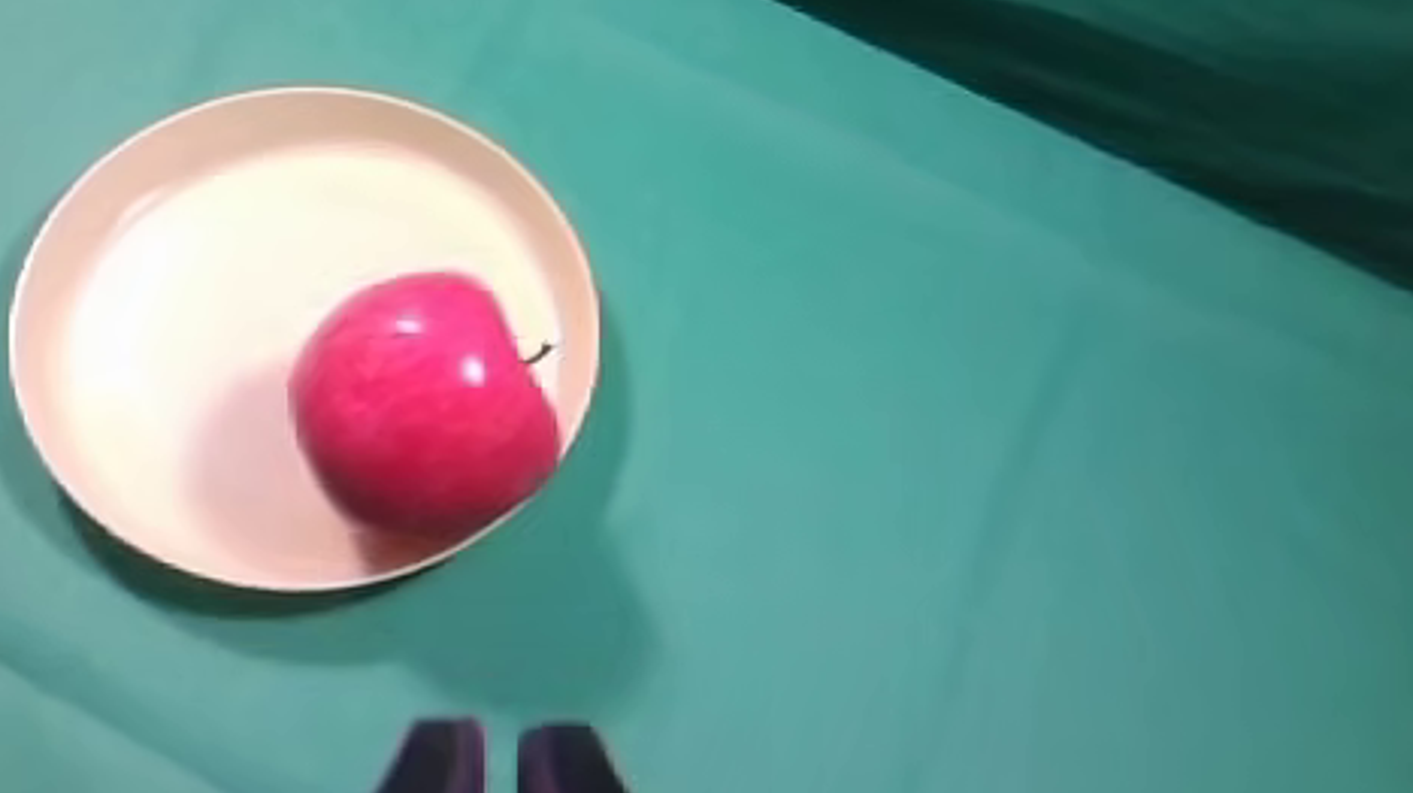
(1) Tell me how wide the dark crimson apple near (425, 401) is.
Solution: 2.7 in.
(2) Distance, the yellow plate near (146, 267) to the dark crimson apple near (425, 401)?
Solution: 5.5 in.
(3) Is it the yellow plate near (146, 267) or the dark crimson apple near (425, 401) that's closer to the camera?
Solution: The dark crimson apple.
